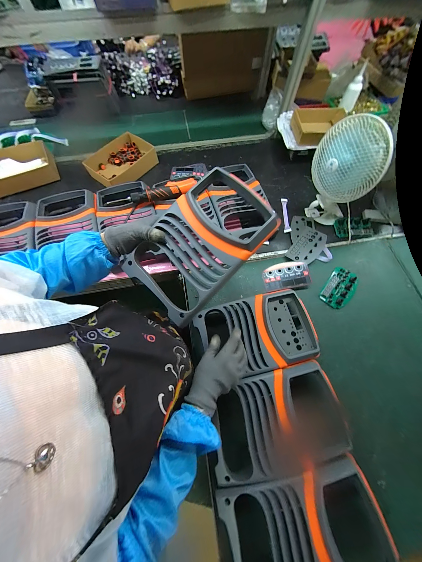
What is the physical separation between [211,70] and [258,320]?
128.8cm

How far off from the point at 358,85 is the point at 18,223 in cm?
142.4

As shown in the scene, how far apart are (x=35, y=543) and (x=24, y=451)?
5.6 cm

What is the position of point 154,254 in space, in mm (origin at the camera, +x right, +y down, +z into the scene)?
(-188, -89, 626)

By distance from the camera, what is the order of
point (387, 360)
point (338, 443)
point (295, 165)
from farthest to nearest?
point (295, 165) → point (387, 360) → point (338, 443)

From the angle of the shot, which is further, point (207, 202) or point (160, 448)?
point (207, 202)

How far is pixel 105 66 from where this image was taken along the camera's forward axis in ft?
3.256

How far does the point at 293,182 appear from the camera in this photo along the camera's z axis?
0.825 m

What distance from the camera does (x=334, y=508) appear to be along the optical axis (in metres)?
0.447

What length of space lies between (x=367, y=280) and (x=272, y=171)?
595mm

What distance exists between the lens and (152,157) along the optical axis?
83.3 centimetres

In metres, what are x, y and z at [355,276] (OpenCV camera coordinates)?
(0.475, -0.016, 0.621)

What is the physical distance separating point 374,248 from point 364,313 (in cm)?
24.9

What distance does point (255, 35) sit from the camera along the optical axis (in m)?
0.866

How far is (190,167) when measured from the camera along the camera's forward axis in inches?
34.02

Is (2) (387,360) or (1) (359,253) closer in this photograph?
(2) (387,360)

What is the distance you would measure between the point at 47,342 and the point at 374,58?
1.737m

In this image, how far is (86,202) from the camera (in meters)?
0.725

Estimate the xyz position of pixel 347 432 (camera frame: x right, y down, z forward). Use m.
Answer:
(0.304, 0.339, 0.421)

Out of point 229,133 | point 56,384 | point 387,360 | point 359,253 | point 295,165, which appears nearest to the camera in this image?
point 56,384

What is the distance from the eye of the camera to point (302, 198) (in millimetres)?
793

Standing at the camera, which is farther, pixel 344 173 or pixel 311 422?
pixel 344 173

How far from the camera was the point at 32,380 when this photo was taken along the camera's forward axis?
0.476 feet
